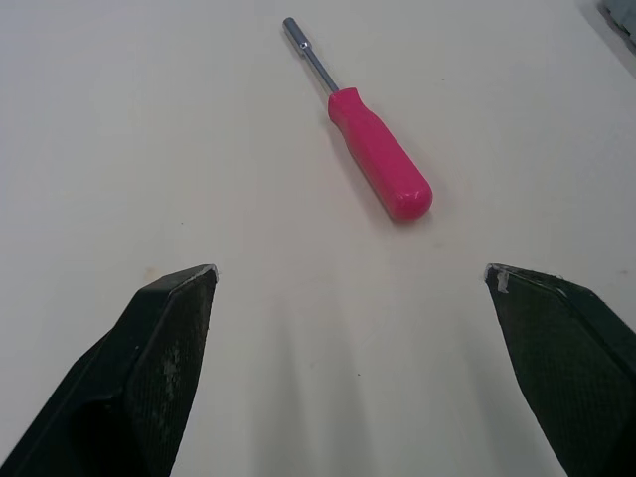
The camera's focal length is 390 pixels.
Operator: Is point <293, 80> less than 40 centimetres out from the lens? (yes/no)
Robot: Yes
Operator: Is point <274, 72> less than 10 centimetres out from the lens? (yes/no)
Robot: No
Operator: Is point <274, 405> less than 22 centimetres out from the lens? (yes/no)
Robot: Yes
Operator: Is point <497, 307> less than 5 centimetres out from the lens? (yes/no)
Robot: No
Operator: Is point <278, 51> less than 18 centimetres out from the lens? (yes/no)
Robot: No
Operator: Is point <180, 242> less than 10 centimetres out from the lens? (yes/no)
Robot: No
